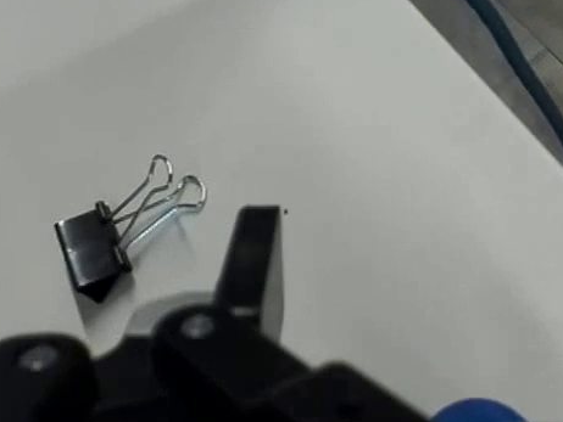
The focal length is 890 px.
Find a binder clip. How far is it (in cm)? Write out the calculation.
Location: (100, 235)
Endpoints: (68, 271), (173, 175)
Apparent size = √((173 - 68)² + (271 - 175)²) = 142 px
True size ≈ 5.3 cm
Distance from the camera = focal length × true size / apparent size = 890 × 5.3 / 142 = 33.2 cm
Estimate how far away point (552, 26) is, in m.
1.454
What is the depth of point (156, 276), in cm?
33.0
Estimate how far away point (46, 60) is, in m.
0.427
